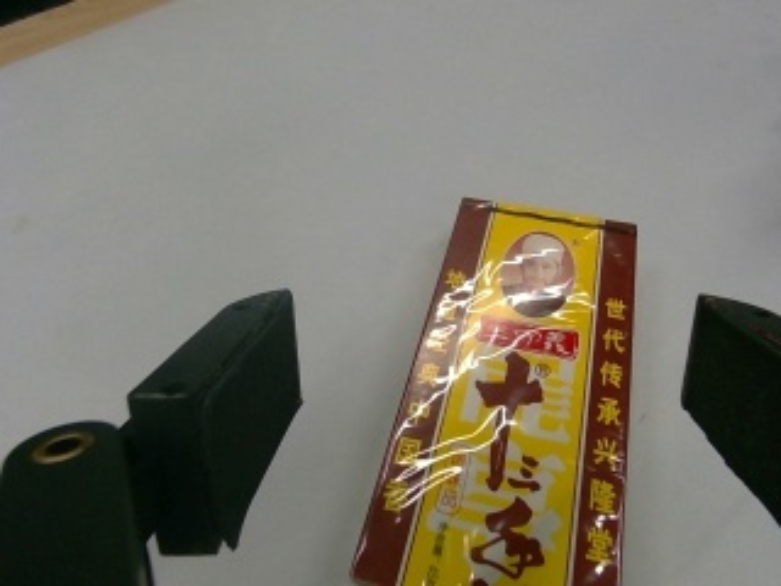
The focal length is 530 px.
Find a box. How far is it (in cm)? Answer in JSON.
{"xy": [494, 513], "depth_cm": 12.2}
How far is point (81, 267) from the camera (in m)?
0.196
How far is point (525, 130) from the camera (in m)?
0.233
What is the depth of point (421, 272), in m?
0.191
